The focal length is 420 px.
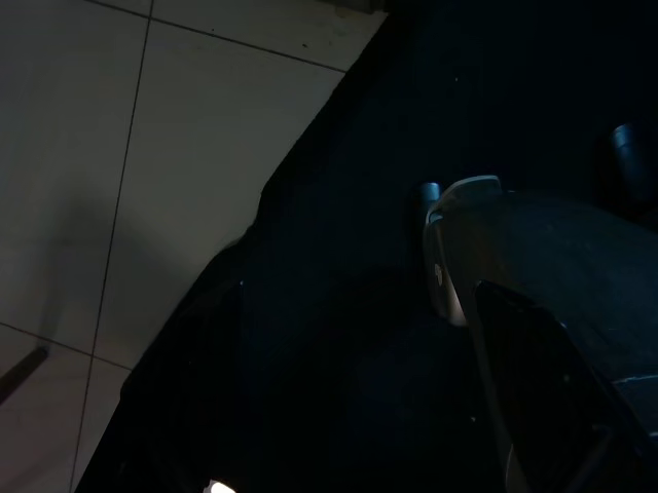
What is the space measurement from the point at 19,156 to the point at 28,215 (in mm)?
115

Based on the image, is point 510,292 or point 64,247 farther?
point 64,247

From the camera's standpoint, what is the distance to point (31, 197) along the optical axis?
2.698ft

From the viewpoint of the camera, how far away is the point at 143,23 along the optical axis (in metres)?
0.731

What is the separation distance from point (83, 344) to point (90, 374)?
0.059m

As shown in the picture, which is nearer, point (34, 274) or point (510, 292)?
point (510, 292)

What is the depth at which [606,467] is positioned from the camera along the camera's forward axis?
66 millimetres

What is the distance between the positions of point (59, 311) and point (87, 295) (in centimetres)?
7.2

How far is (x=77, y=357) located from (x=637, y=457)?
0.941 m

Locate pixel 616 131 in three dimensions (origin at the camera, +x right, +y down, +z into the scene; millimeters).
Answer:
(351, -141, 527)

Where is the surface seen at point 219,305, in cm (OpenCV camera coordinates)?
(-2.4, 1.3, 9.0)

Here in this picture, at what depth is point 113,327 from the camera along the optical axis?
2.644ft

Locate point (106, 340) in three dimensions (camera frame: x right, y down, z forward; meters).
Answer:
(-0.433, 0.181, 0.810)

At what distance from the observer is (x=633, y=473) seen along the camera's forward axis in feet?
0.199

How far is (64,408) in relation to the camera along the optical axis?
0.830 m

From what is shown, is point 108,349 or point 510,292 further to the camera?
point 108,349

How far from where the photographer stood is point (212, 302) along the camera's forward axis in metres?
0.091

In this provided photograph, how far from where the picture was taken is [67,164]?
31.76 inches

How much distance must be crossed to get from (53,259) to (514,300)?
925 millimetres

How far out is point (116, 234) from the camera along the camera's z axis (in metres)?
0.793

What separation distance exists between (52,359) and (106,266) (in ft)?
0.714
